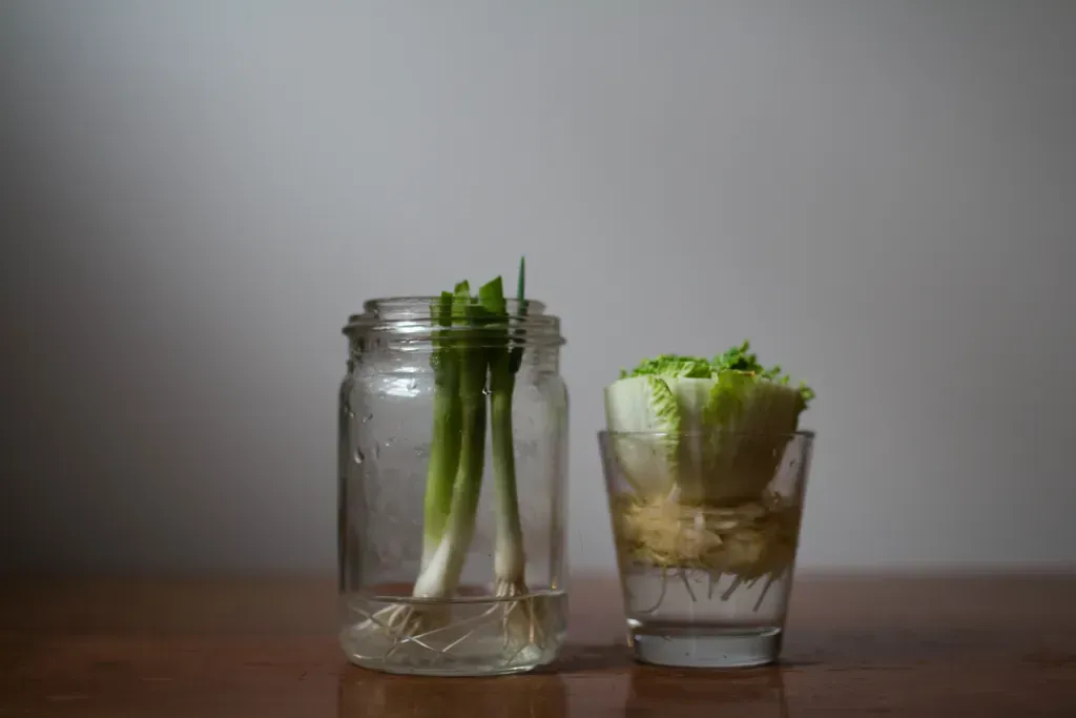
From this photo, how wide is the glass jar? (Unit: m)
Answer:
~0.081 meters.
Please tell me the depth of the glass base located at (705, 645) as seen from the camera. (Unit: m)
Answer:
~0.630 meters.
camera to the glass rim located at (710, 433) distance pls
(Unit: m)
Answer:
~0.620 meters.
